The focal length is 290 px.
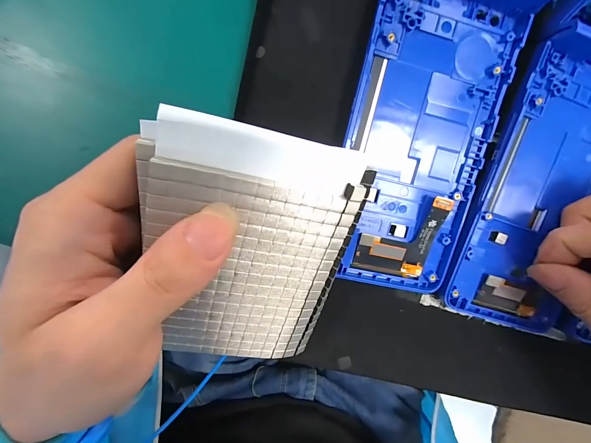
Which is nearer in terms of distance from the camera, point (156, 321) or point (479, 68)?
point (156, 321)

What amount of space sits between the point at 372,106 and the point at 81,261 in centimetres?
14.9

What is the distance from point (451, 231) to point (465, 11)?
0.12m

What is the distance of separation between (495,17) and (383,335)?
0.20m

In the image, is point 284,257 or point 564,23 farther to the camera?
point 564,23

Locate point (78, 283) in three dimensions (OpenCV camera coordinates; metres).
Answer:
(-0.073, 0.021, 0.096)

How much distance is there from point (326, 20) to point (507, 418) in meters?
0.67

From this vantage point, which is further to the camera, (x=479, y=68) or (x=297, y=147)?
(x=479, y=68)

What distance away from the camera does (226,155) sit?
10.3 cm

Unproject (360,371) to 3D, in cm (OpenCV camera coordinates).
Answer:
(4.4, 10.2, 19.4)

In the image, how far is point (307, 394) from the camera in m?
0.29

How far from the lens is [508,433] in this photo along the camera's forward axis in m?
0.49

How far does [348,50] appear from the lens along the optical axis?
154 millimetres

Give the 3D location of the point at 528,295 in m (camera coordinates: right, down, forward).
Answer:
(0.150, 0.048, 0.185)

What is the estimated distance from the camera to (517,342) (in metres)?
0.20

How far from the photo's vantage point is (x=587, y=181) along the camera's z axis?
0.18 m

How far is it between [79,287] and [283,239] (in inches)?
2.86

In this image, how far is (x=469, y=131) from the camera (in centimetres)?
16.1

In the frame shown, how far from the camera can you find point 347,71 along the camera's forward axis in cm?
15.5

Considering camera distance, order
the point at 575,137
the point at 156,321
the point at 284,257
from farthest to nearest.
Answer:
the point at 575,137 → the point at 284,257 → the point at 156,321

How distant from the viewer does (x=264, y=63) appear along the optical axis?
154mm

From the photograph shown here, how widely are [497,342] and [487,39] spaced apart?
0.19 m

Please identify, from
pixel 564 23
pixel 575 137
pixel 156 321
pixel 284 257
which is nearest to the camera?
pixel 156 321
